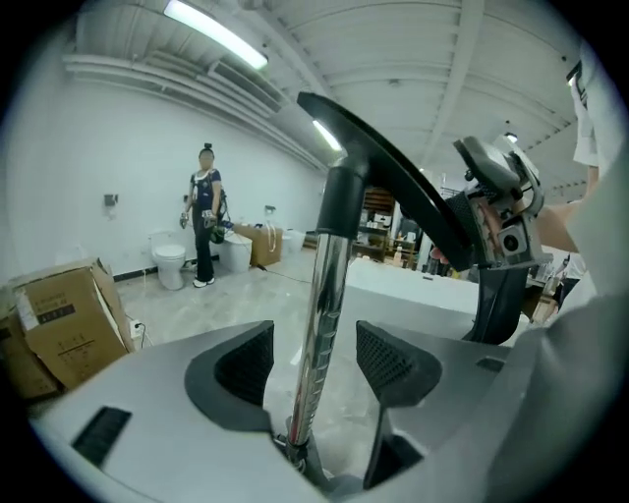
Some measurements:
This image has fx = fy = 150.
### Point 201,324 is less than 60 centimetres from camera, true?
No.

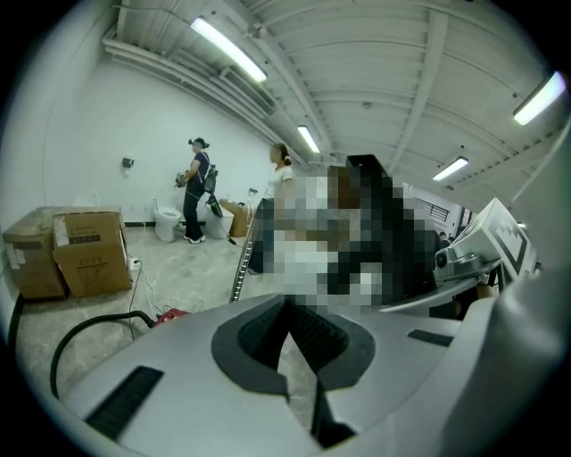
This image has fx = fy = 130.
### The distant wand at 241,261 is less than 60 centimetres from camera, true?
Yes.

